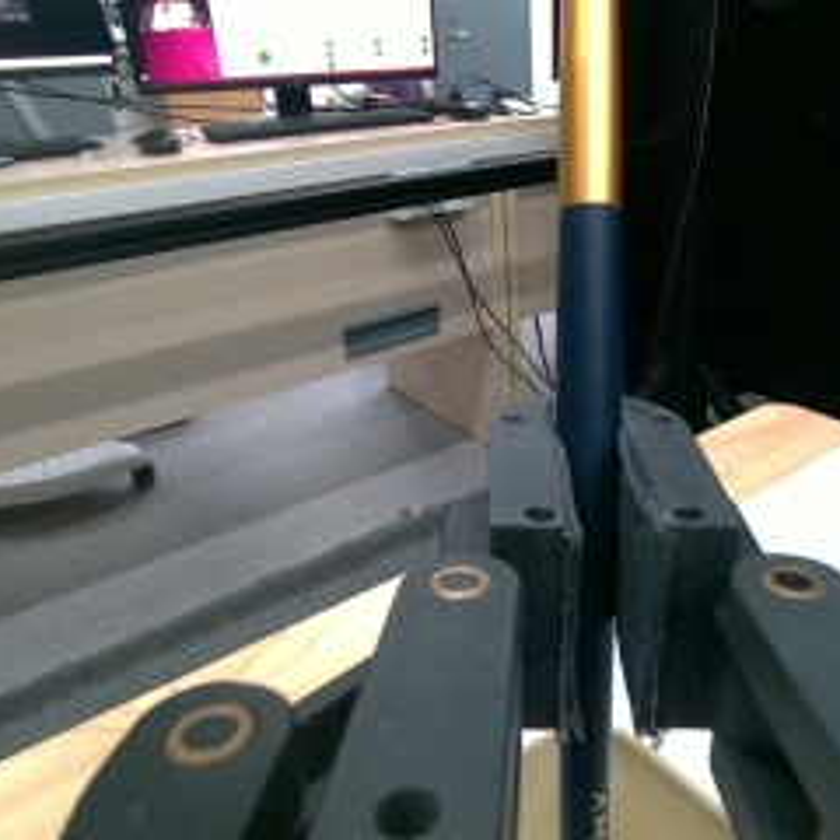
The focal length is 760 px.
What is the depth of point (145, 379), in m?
1.233
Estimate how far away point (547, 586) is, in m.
0.078
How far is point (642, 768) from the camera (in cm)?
17.2
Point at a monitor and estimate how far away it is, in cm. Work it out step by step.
Pixel: (208, 43)
Opposite edges: (131, 57), (435, 57)
Size in the image = 435 - 131 = 304 px
Physical size ~ 59.0 cm
Distance from the camera = focal length * physical size / size in the image = 760 * 59.0 / 304 = 147.5 cm
